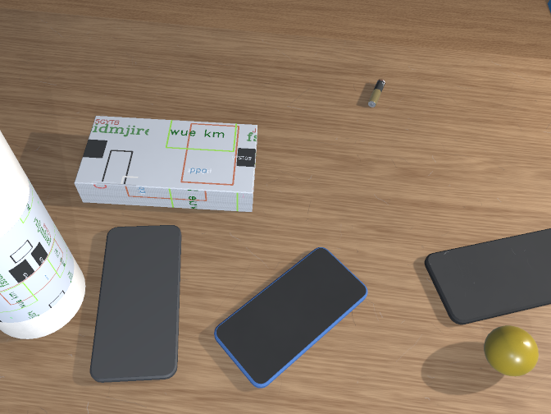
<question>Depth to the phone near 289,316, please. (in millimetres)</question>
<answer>466</answer>
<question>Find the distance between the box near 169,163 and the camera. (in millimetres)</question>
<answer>524</answer>
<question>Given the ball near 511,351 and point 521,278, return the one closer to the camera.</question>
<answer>ball near 511,351</answer>
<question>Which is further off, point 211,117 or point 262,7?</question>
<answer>point 262,7</answer>
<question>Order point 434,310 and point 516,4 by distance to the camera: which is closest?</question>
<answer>point 434,310</answer>
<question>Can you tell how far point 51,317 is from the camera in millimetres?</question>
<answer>433</answer>
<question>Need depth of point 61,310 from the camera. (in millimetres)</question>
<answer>438</answer>
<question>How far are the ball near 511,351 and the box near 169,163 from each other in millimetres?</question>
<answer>363</answer>
